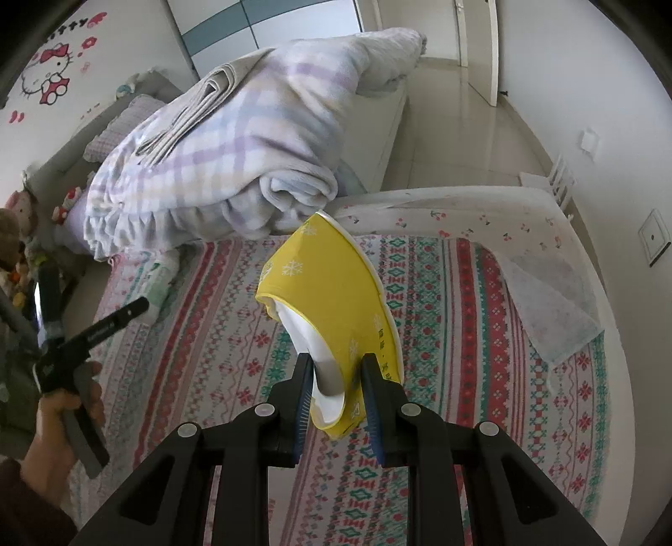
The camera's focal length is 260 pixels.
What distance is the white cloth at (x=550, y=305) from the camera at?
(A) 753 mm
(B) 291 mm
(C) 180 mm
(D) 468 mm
(C) 180 mm

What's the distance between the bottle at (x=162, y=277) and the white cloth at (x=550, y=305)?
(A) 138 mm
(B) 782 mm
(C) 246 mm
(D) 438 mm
(D) 438 mm

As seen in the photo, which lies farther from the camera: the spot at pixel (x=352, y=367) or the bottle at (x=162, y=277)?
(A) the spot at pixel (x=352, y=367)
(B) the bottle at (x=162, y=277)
(B) the bottle at (x=162, y=277)

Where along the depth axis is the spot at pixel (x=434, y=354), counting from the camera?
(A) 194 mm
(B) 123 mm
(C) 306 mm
(A) 194 mm

